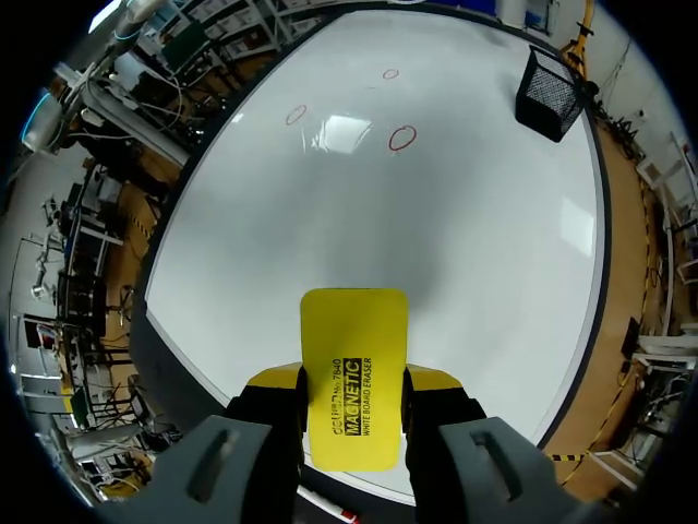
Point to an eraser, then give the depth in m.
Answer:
(354, 377), 0.091 m

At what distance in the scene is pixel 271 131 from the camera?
266 mm

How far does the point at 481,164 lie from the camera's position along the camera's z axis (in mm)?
195

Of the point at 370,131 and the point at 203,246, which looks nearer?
the point at 370,131

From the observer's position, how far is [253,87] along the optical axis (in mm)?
311

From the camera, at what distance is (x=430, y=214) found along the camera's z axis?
0.198 m

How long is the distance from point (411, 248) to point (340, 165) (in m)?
0.117

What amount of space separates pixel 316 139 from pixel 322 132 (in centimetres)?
1.2

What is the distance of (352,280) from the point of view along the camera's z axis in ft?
0.666

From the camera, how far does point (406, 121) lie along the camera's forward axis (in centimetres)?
22.3

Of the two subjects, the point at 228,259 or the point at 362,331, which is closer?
the point at 362,331

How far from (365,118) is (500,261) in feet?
0.712

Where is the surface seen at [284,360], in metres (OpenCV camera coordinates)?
(-0.069, 0.091, 0.203)

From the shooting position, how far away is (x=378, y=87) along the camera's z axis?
24.2 centimetres

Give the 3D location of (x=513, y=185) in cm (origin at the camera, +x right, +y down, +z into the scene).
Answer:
(16.2, -8.4, 18.4)

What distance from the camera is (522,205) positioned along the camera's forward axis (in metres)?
0.179

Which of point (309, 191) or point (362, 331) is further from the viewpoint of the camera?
point (309, 191)

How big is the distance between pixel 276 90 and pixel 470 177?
0.341 metres
